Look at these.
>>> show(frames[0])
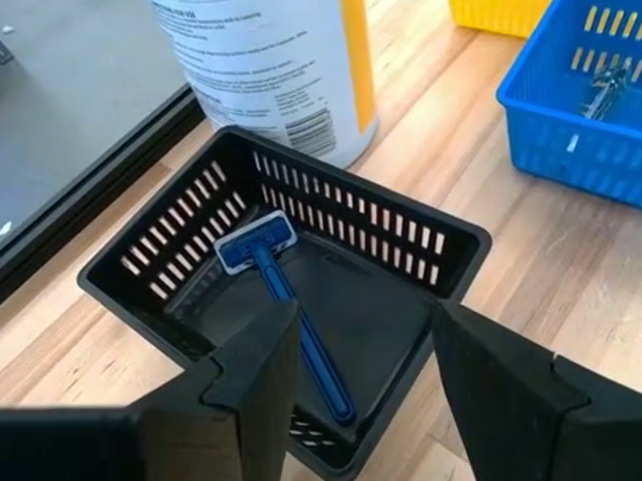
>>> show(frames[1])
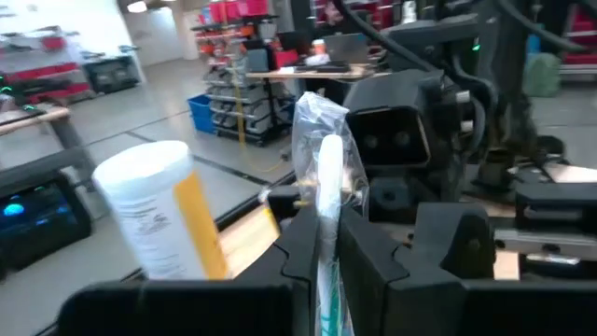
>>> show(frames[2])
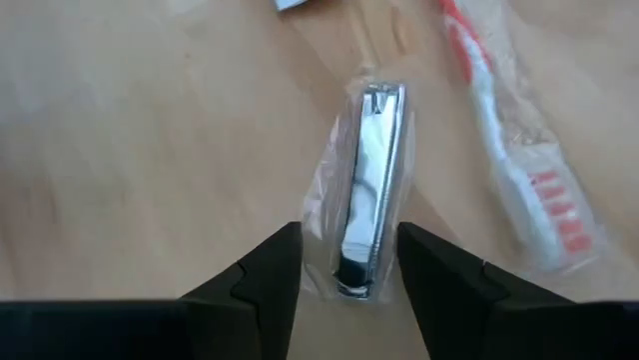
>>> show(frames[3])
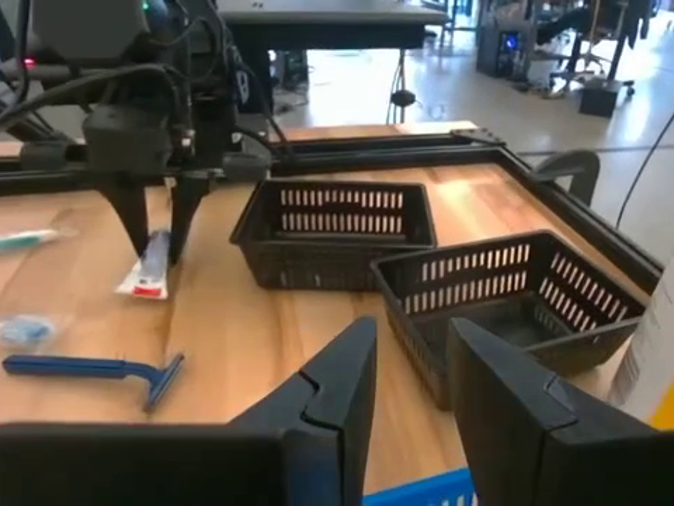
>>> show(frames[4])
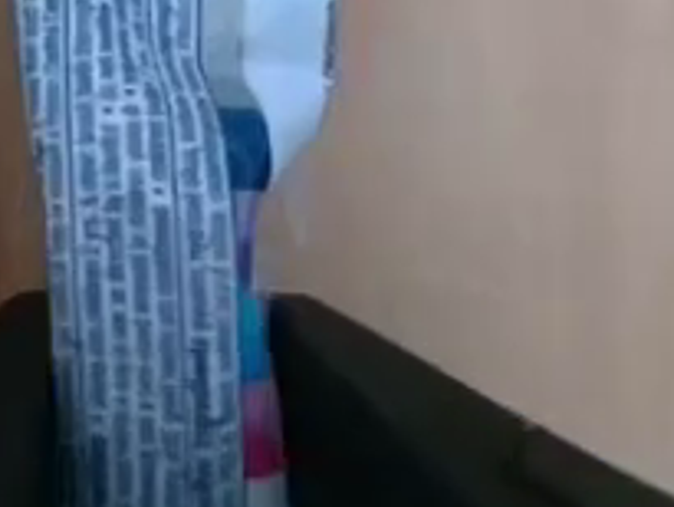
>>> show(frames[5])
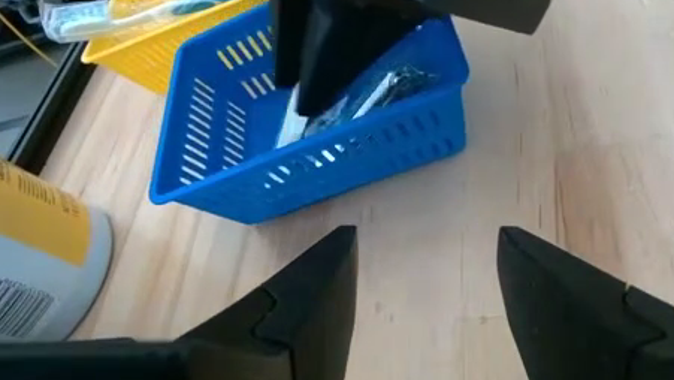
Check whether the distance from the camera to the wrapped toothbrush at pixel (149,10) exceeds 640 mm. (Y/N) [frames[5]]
N
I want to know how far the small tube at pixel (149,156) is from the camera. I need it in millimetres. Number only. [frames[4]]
89
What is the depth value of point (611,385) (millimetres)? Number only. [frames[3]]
265
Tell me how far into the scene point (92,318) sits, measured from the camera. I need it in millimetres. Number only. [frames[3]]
357
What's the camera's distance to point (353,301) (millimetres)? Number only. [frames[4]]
120
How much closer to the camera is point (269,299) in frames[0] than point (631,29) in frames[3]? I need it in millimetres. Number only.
3457
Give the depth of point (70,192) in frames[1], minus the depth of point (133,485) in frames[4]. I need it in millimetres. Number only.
2039
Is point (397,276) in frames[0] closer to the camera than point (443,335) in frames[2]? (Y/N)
N
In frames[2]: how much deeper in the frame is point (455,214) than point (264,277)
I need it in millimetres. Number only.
45
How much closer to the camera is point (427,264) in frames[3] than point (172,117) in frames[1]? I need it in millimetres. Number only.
4513
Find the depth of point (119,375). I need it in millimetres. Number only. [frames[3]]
297
